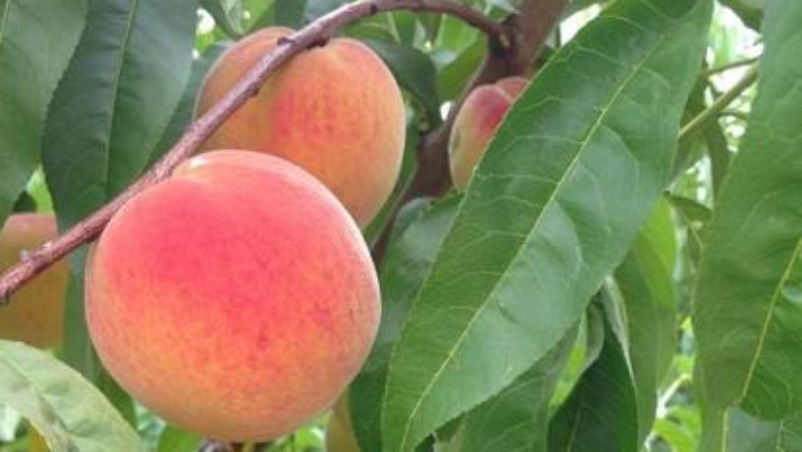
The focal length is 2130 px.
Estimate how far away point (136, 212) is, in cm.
52.5
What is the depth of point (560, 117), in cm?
47.8
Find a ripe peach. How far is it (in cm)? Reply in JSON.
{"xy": [233, 297], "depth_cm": 51.6}
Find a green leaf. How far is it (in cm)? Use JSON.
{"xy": [549, 208], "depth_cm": 47.4}
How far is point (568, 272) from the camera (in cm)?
46.8
